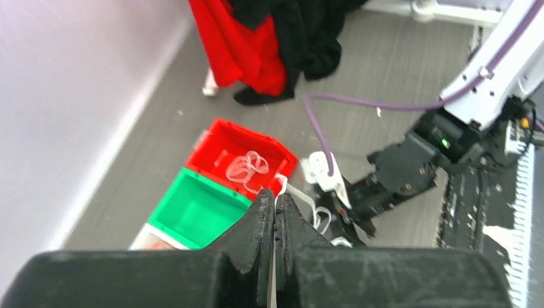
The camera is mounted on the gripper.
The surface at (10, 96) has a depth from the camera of 0.580 metres.
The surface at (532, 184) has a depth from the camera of 0.568 metres.
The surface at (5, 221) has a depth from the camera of 0.617 metres.
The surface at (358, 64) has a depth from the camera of 0.762 metres.
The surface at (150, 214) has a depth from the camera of 0.703 metres.
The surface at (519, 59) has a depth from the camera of 0.330 metres.
